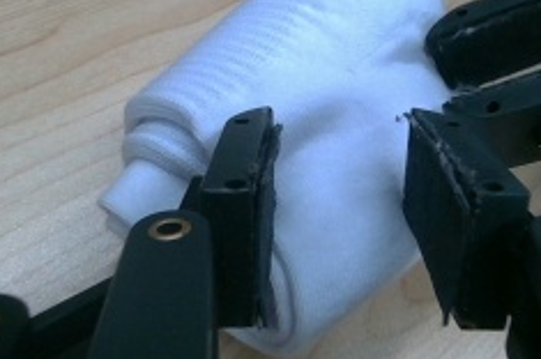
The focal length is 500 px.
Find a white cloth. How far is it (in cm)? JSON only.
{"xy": [314, 54], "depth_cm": 11.9}
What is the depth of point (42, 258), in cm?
11.8
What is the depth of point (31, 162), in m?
0.131
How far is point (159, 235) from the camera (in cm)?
6.6
